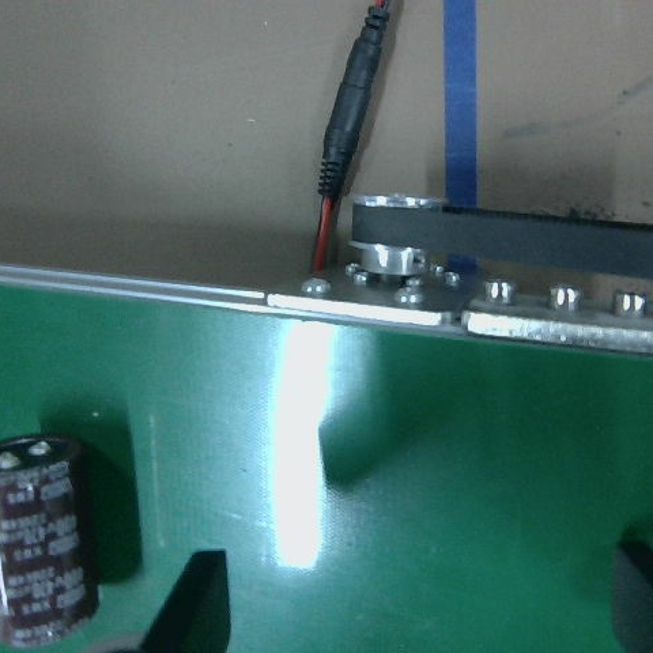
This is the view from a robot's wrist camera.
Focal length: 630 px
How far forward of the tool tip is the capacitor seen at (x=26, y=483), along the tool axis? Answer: The capacitor seen at (x=26, y=483) is 1.0 centimetres ahead.
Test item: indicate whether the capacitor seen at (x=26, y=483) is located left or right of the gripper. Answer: For the capacitor seen at (x=26, y=483), it's left.
